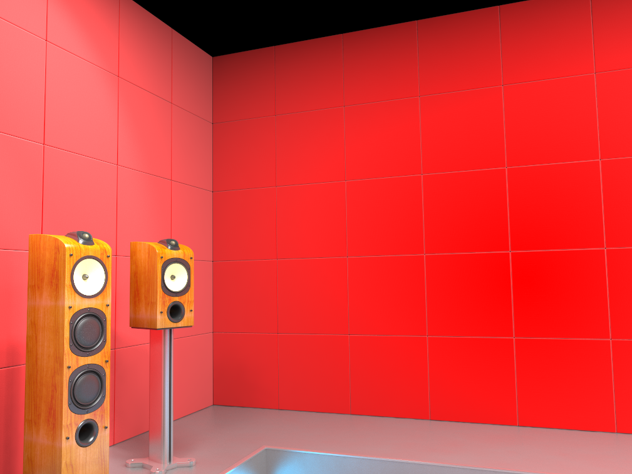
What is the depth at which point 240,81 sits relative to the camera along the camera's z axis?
13.0 ft

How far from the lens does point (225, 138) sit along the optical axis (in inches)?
157

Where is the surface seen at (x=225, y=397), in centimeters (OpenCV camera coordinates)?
(-62, 111, 383)

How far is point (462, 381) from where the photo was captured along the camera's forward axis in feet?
10.8

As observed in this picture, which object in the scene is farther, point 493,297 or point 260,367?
point 260,367

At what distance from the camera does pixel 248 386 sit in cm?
378

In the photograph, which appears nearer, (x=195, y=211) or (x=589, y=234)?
(x=589, y=234)

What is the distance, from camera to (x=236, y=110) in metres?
3.97

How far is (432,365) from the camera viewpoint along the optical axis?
3.36 m

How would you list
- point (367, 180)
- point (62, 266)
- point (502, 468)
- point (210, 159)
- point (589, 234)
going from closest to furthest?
1. point (62, 266)
2. point (502, 468)
3. point (589, 234)
4. point (367, 180)
5. point (210, 159)

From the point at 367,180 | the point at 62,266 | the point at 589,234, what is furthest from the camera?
the point at 367,180

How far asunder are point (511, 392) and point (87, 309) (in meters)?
2.36

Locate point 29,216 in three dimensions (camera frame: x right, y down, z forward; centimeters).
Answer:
(-129, -9, 250)

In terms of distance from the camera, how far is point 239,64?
3988 mm

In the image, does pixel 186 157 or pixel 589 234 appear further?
pixel 186 157

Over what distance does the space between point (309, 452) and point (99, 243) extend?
1445 millimetres

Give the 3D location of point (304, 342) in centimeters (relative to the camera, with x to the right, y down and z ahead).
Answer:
(-8, 69, 366)

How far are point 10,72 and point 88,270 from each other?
1019 millimetres

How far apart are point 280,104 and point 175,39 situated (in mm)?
800

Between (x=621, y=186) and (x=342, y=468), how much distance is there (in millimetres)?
2136

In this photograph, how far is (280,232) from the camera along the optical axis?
149 inches

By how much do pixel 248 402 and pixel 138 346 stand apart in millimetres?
964

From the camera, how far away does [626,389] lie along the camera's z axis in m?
2.99
